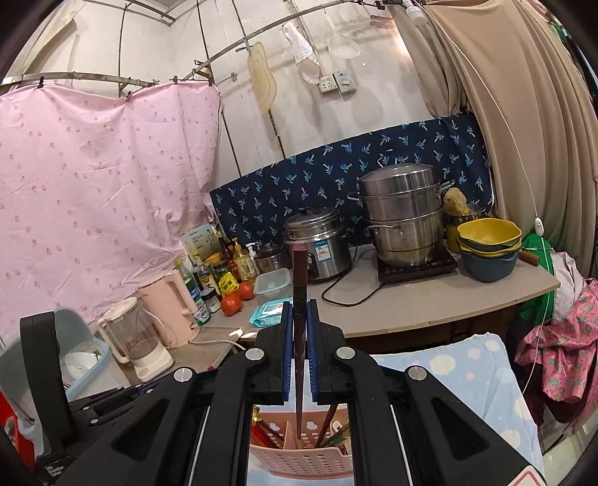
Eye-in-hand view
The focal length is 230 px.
[INFO] pixel <427, 225> observed depth: 65 cm
[INFO] farther from camera (pixel <313, 441> vs pixel <306, 154>): pixel <306, 154>
[INFO] farther from viewpoint pixel <427, 420> vs pixel <302, 131>: pixel <302, 131>
